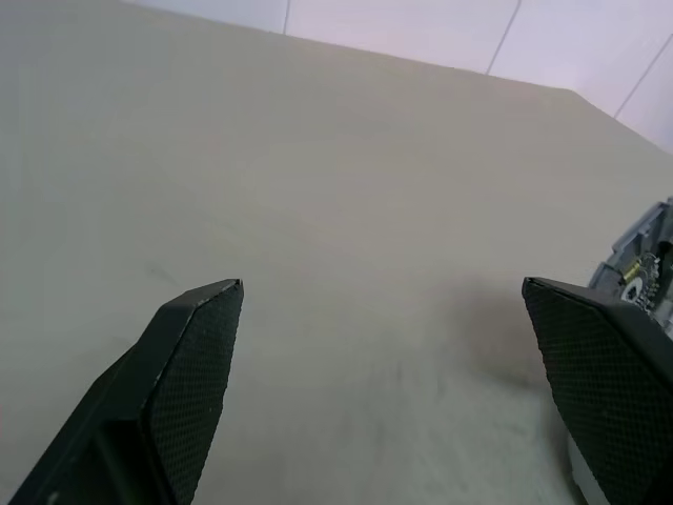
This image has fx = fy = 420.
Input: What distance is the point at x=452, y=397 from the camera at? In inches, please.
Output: around 8.2 in
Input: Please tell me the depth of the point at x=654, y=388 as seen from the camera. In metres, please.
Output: around 0.062 m
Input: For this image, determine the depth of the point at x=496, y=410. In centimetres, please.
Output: around 20.8 cm
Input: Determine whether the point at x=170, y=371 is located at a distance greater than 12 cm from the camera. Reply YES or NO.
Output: NO
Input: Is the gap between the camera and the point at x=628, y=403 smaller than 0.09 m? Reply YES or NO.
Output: YES
